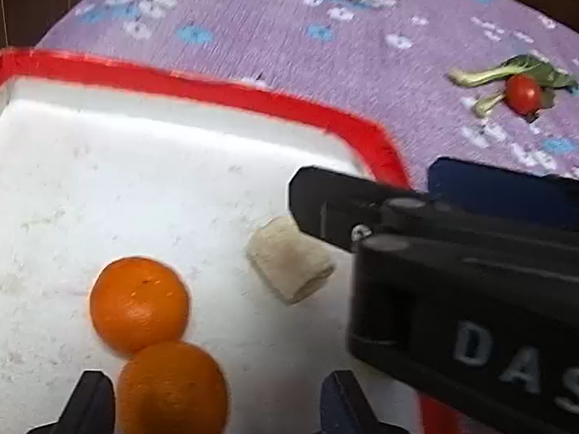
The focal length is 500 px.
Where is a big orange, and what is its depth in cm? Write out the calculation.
Pixel: (140, 295)
Edge pixels: (90, 317), (184, 287)
Span in pixels = sqrt((184 - 90)^2 + (317 - 287)^2) = 99 px
True span ≈ 3.2 cm
Depth = focal length * true span / span in pixels = 500 * 3.2 / 99 = 16.2 cm
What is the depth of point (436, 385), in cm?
6.7
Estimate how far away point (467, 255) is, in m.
0.07
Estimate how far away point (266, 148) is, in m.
0.25
